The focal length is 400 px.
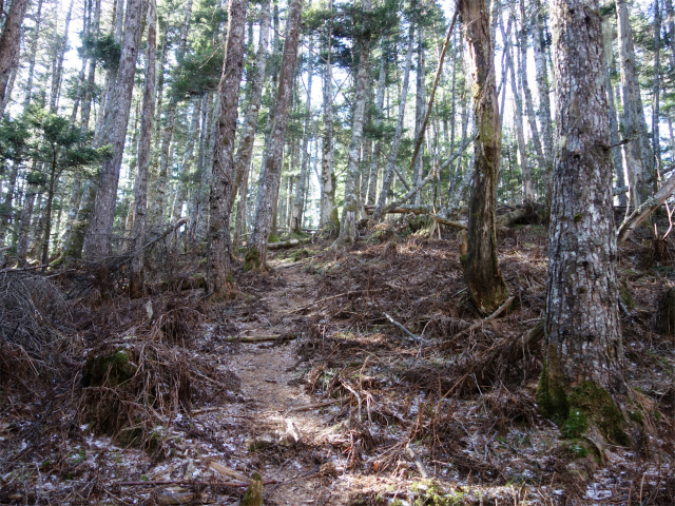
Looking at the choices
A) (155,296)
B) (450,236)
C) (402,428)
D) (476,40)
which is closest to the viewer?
(402,428)

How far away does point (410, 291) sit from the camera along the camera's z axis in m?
7.17

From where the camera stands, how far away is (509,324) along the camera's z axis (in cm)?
530

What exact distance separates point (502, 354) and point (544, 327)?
691mm

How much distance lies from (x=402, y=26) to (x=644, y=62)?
17.6 meters

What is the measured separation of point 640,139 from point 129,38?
15336 mm

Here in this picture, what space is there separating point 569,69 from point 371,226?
409 inches

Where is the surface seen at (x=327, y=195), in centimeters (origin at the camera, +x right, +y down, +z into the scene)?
(-38, -217, 1522)

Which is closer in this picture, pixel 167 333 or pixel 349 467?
pixel 349 467

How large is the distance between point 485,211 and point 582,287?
227cm

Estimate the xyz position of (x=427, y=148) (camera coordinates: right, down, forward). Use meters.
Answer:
(7.14, -8.30, 31.94)

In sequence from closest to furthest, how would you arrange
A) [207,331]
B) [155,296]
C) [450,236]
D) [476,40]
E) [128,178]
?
[476,40]
[207,331]
[155,296]
[450,236]
[128,178]

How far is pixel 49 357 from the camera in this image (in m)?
4.15

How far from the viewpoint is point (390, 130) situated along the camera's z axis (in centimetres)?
2167

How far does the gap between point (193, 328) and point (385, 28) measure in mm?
14091

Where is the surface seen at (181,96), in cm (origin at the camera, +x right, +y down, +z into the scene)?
(-662, -667, 1719)

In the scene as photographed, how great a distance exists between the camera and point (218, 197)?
8250 millimetres

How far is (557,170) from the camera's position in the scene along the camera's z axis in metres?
3.53

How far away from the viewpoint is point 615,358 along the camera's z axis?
3328 millimetres

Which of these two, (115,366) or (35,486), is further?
(115,366)

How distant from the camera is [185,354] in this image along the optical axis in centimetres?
434

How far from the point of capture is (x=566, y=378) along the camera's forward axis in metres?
3.40

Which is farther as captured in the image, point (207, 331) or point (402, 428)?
point (207, 331)
